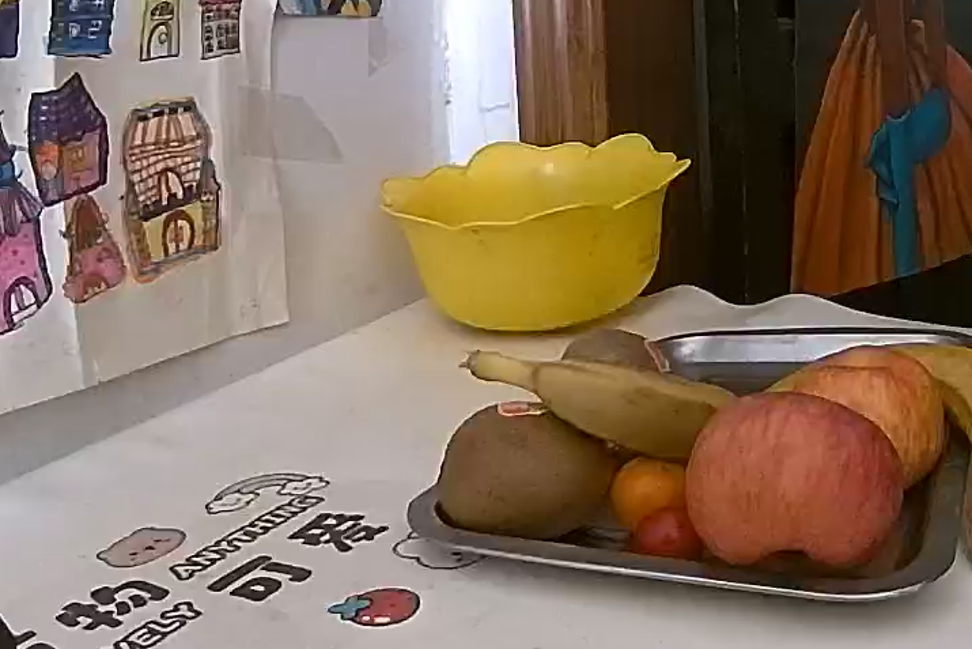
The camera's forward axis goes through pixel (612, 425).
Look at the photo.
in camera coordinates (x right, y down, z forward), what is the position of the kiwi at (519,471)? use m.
(-0.042, 0.015, 0.358)
